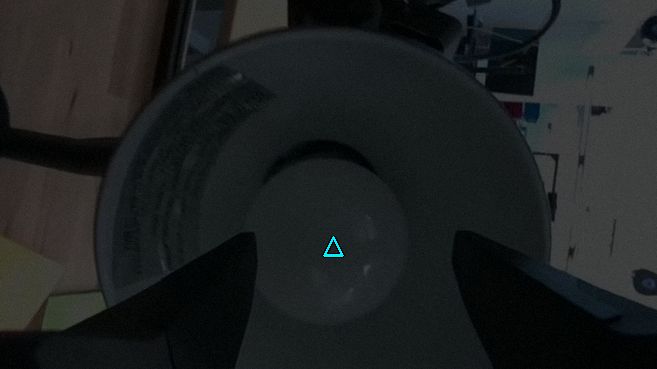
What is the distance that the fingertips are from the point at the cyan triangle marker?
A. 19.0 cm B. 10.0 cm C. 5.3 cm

C.

